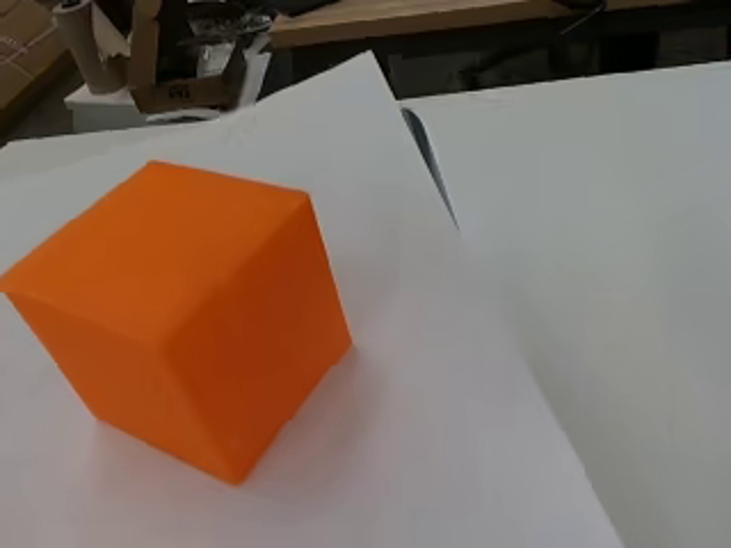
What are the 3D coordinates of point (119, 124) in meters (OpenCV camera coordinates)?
(-0.568, -0.343, 1.596)

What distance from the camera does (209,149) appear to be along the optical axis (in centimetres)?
26.3

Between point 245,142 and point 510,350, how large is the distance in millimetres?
141

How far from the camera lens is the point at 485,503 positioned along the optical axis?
142mm

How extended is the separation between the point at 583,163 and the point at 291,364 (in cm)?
41.0

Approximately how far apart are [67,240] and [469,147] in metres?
0.444

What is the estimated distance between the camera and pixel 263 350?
15.1 centimetres

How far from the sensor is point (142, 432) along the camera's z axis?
6.52 inches

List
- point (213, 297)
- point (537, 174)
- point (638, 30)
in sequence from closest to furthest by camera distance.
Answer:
point (213, 297)
point (537, 174)
point (638, 30)

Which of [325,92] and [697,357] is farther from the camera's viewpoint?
[697,357]

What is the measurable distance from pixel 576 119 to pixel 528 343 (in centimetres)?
24.2

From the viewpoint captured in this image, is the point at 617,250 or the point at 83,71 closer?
the point at 617,250

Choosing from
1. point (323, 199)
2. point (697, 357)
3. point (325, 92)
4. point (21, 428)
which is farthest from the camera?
point (697, 357)

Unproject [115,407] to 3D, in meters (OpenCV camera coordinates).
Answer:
(-0.059, 0.031, 0.162)

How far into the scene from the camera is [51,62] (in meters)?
3.208

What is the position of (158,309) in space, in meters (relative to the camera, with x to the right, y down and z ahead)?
(-0.039, 0.007, 0.130)

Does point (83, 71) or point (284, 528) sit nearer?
point (284, 528)

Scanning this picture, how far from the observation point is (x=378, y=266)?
0.199m

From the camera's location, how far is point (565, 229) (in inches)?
18.36

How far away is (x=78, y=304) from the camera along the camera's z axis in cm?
13.5

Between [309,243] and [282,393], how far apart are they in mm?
36

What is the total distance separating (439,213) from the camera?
211 millimetres

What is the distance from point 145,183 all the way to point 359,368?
0.068 metres
